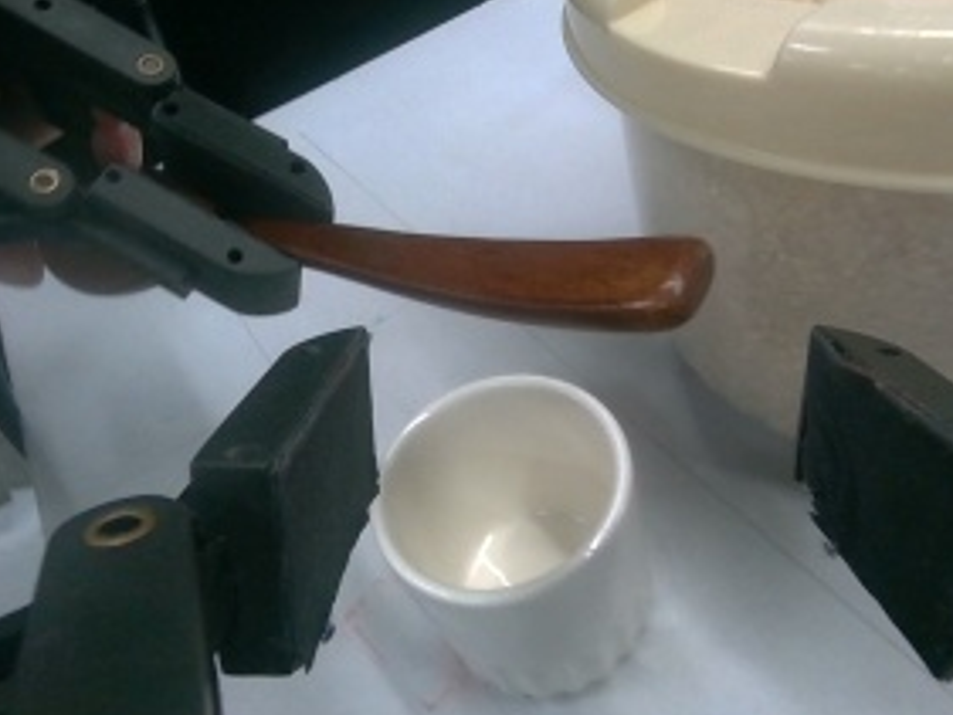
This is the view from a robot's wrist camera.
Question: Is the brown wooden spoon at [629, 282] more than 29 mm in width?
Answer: no

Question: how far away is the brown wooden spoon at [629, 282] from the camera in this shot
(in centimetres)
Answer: 10.5 cm

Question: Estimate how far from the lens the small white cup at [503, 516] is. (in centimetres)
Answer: 22.9 cm

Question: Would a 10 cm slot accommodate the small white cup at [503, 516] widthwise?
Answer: yes

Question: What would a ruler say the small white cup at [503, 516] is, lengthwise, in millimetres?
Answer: 86 mm

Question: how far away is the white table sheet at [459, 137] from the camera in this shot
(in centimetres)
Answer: 42.2 cm

